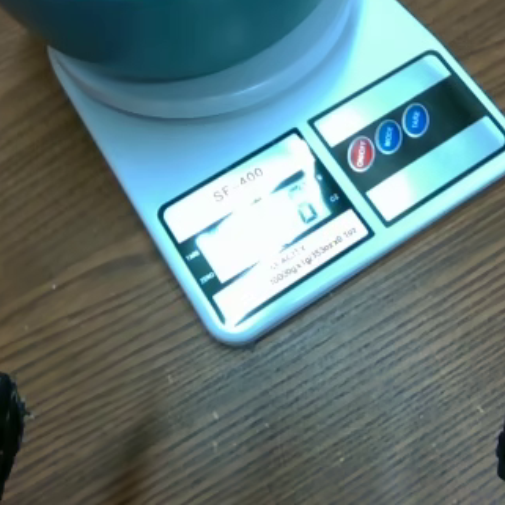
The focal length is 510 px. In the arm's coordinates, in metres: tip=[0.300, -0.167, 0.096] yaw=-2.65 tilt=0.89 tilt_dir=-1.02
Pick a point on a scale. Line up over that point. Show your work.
Scale: at (294, 158)
Where the gripper would land: (286, 432)
Error right in the picture ≈ 0.005 m
Error up in the picture ≈ 0.104 m
Picture right, in the arm's axes = (cos(yaw), sin(yaw)) = (cos(-2.65), sin(-2.65)) = (-0.882, -0.472)
Picture up, in the arm's axes = (-sin(yaw), cos(yaw)) = (0.472, -0.882)
Move = error right · picture right + error up · picture up = 0.005 · (-0.882, -0.472) + 0.104 · (0.472, -0.882) = (0.045, -0.094) m
Goal = tip + move = (0.300, -0.167) + (0.045, -0.094) = (0.345, -0.261) m
Length of the move = √(0.045² + (-0.094)²) = 0.104 m
Lined up before the move (within 0.02 m)? 0.104 ≥ 0.02, so no
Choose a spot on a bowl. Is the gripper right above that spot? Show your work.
Bowl: at (176, 30)
Where the gripper would land: (286, 432)
Error right in the picture ≈ -0.031 m
Error up in the picture ≈ 0.112 m
Picture right, in the arm's axes = (cos(yaw), sin(yaw)) = (cos(-2.65), sin(-2.65)) = (-0.882, -0.472)
Picture up, in the arm's axes = (-sin(yaw), cos(yaw)) = (0.472, -0.882)
Move = error right · picture right + error up · picture up = -0.031 · (-0.882, -0.472) + 0.112 · (0.472, -0.882) = (0.080, -0.084) m
Goal = tip + move = (0.300, -0.167) + (0.080, -0.084) = (0.380, -0.251) m
Length of the move = √(0.080² + (-0.084)²) = 0.116 m
Lined up (within 0.02 m)? 0.116 ≥ 0.02, so no
